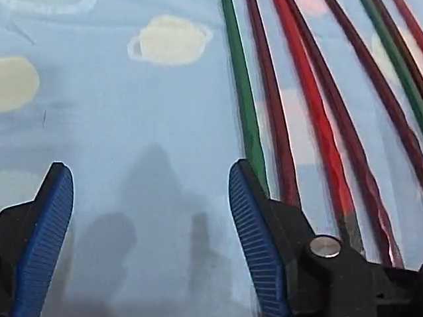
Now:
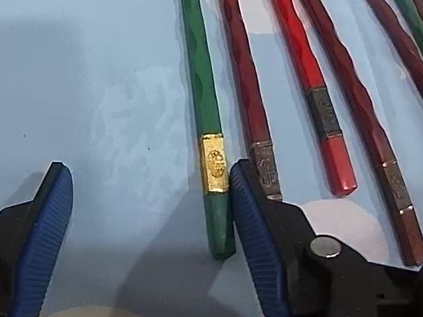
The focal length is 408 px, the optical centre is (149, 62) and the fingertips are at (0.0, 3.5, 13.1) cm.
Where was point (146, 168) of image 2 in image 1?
[209, 284]
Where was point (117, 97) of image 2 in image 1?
[185, 222]
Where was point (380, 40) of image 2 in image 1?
[404, 166]
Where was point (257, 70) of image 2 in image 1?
[301, 200]
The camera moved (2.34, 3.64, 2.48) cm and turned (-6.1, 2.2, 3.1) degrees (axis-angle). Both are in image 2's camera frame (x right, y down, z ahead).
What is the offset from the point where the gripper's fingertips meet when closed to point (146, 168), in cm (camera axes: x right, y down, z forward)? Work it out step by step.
In image 1: (209, 284)
Lens distortion: too large to triangulate
Depth by eye ~ 12.8 cm
Right of the camera = (x - centre x) * depth / focal length = (146 - 149) * 12.8 / 408 = -0.1 cm
Down from the camera = (y - centre y) * depth / focal length = (168 - 62) * 12.8 / 408 = 3.3 cm
Offset = (right, down, depth) - fingertips = (-0.1, 3.3, 12.8) - (0.0, 3.5, 13.1) = (-0.1, -0.2, -0.3) cm
Between the fingers? yes
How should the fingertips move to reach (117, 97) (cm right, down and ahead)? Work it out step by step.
In image 1: (185, 222)
Lens distortion: too large to triangulate
Depth by eye ~ 14.1 cm
Right of the camera = (x - centre x) * depth / focal length = (117 - 149) * 14.1 / 408 = -1.1 cm
Down from the camera = (y - centre y) * depth / focal length = (97 - 62) * 14.1 / 408 = 1.2 cm
Offset = (right, down, depth) - fingertips = (-1.1, 1.2, 14.1) - (0.0, 3.5, 13.1) = (-1.1, -2.3, 1.0) cm
Between the fingers? no
